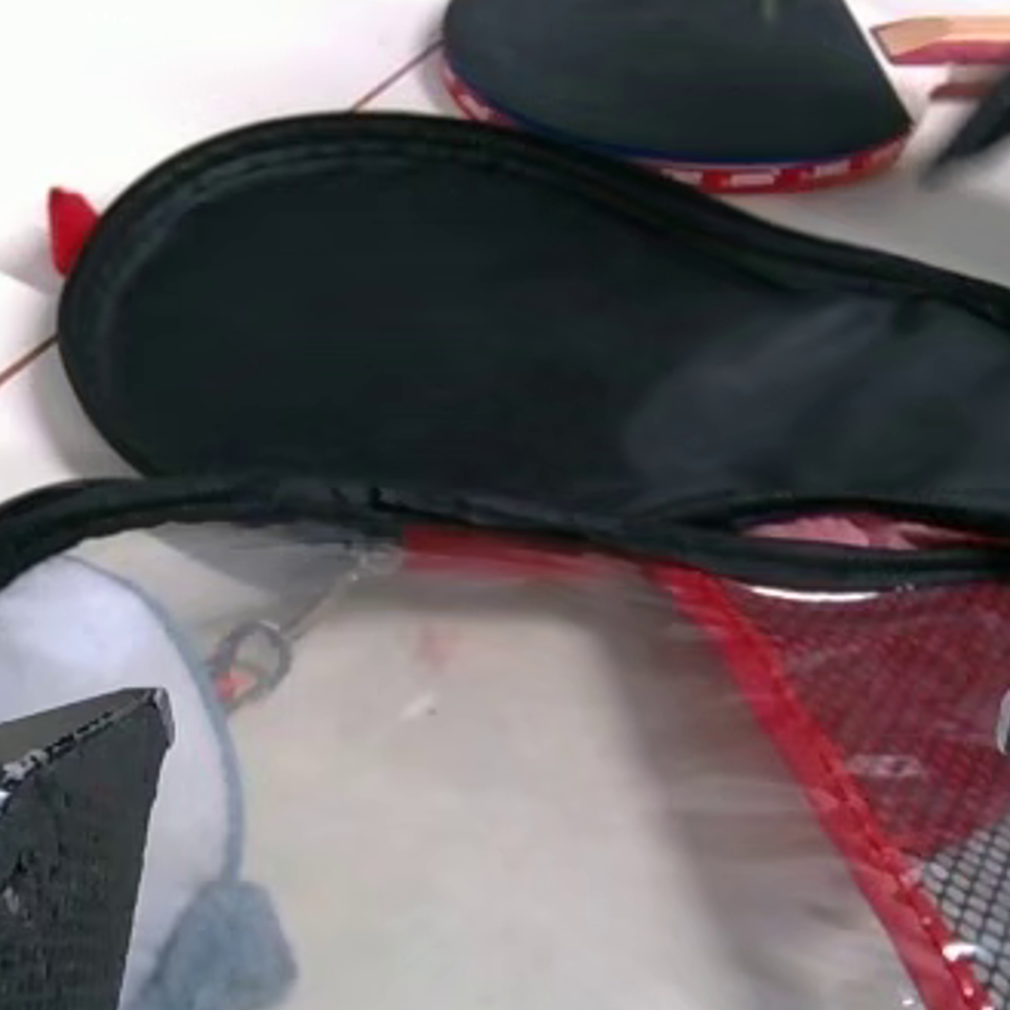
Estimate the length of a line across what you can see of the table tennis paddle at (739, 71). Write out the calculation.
Real size: about 15.5 cm
Endpoints: (450, 8), (917, 111)
Size in pixels = sqrt((917 - 450)^2 + (111 - 8)^2) = 478 px
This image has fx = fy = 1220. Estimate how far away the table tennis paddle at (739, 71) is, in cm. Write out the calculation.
Depth = focal length * real size / size in pixels = 1220 * 15.5 / 478 = 39.6 cm
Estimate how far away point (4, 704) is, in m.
0.165
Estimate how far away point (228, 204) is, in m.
0.326
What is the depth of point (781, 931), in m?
0.220
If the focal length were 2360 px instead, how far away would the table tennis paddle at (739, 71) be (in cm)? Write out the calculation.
Depth = focal length * real size / size in pixels = 2360 * 15.5 / 478 = 76.5 cm
